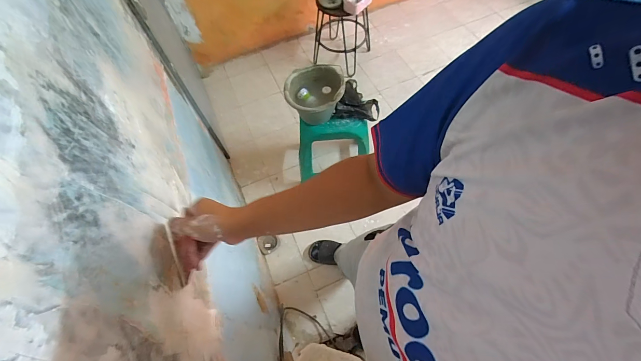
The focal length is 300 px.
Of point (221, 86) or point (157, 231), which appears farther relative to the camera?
point (221, 86)

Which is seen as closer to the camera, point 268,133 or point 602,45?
point 602,45

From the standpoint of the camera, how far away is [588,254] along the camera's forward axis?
0.157 meters

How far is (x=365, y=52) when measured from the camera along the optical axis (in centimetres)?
215.2

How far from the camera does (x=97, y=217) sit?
37.5 centimetres

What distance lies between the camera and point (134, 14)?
97.3cm

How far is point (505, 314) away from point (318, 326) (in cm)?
131.2

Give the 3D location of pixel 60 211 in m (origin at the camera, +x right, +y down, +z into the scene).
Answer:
(-0.279, 0.034, 0.317)

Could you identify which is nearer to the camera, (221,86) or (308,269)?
(308,269)

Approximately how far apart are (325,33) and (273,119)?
87.5 centimetres

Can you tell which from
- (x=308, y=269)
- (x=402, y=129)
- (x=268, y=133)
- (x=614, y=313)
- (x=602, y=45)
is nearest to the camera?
(x=614, y=313)

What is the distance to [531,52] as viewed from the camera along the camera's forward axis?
0.193 meters

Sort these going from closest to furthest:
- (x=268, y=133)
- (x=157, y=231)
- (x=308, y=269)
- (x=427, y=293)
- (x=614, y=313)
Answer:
(x=614, y=313)
(x=427, y=293)
(x=157, y=231)
(x=308, y=269)
(x=268, y=133)

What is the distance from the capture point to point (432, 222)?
0.879 ft

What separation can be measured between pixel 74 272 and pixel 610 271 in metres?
0.427

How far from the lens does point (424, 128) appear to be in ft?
1.088

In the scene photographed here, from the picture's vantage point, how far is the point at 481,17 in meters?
2.357

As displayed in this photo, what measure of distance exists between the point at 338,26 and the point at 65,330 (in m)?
2.400

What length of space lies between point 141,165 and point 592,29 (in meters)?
0.642

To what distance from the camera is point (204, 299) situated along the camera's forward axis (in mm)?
610

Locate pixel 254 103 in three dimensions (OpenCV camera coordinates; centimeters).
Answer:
(-44.3, -52.0, 199.4)

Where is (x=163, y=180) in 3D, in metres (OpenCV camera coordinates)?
(-0.346, 0.001, 0.649)

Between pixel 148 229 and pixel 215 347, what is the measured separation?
0.871 ft
